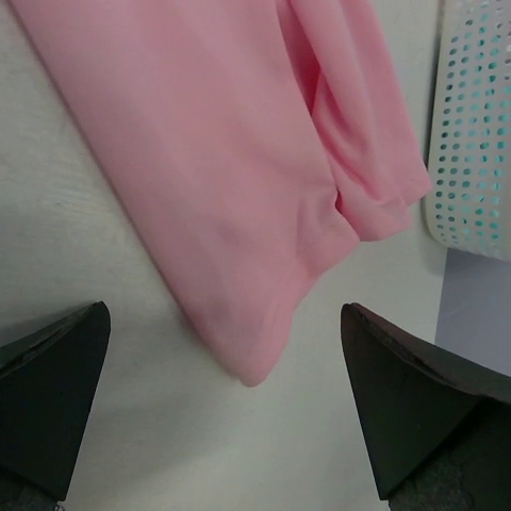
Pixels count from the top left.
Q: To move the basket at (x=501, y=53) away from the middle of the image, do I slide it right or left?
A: right
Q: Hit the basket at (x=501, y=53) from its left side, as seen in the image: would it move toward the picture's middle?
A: no
